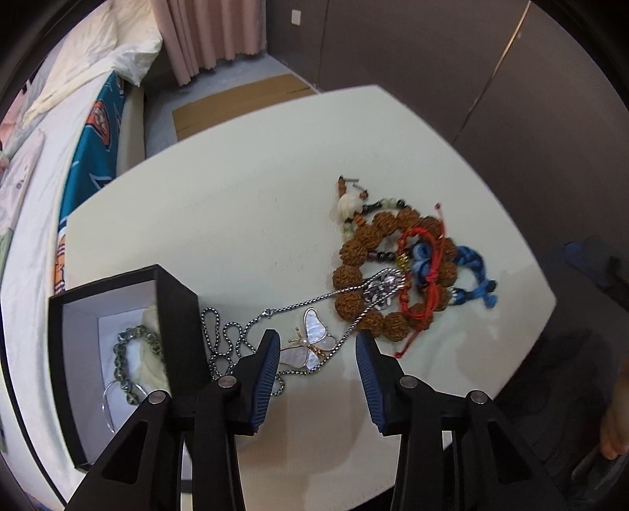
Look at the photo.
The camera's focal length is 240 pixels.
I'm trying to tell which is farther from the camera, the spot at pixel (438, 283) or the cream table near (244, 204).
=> the cream table near (244, 204)
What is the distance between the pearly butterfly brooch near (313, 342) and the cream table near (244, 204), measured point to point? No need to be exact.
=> 117mm
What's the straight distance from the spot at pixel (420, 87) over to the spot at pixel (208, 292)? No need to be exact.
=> 760mm
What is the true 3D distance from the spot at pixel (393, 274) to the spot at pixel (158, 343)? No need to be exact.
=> 171mm
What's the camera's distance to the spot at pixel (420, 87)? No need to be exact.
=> 505mm
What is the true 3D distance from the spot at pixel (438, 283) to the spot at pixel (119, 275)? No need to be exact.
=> 193mm
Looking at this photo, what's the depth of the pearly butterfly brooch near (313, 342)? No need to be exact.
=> 151mm
